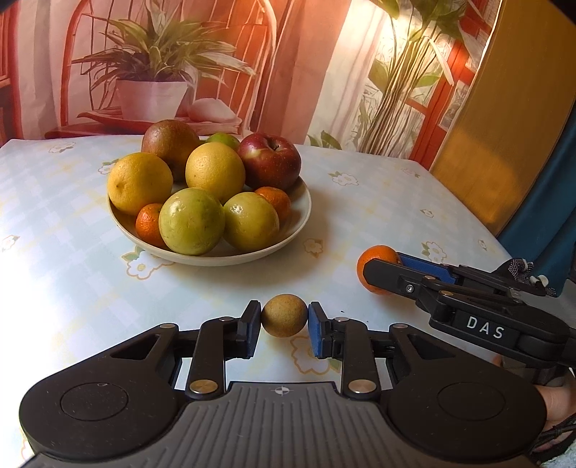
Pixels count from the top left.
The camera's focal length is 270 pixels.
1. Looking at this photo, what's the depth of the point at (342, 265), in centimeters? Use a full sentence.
The point at (342, 265) lies at roughly 22.6 centimeters from the camera.
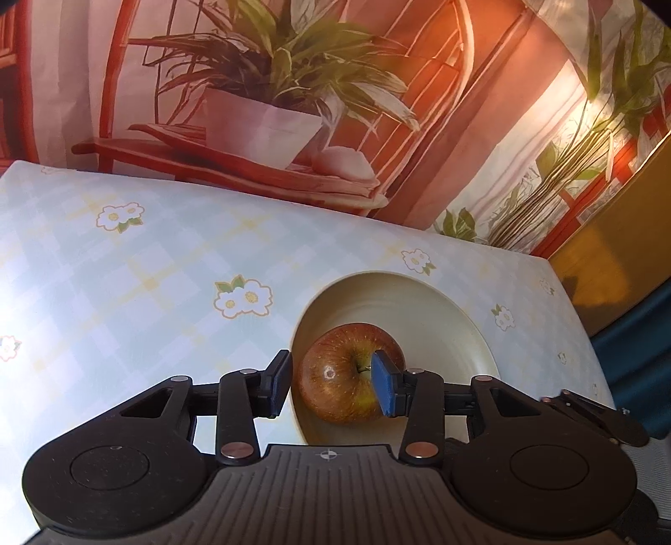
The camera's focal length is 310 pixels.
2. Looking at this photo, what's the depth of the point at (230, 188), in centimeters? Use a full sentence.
The point at (230, 188) lies at roughly 37.3 centimeters from the camera.
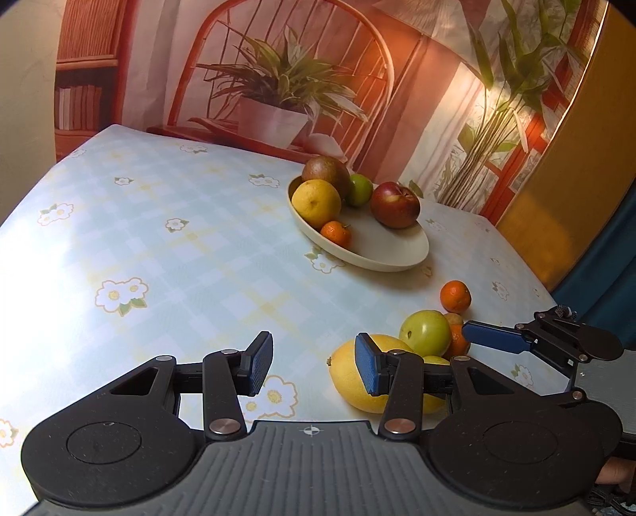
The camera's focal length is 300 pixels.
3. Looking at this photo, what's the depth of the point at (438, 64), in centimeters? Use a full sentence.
The point at (438, 64) lies at roughly 44.4 centimeters from the camera.
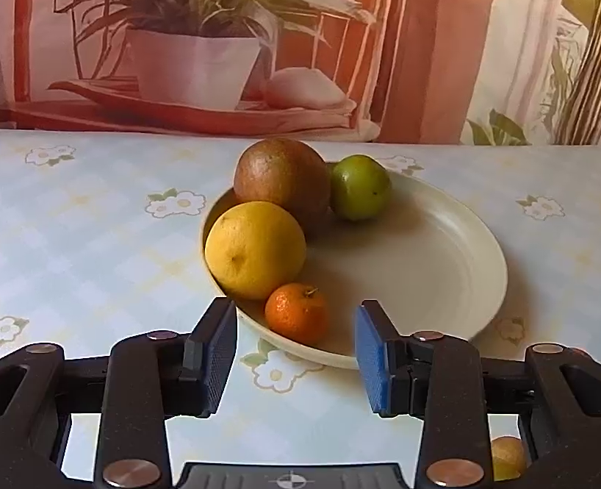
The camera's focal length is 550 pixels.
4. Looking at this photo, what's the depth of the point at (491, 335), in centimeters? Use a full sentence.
The point at (491, 335) lies at roughly 30.9 centimeters from the camera.
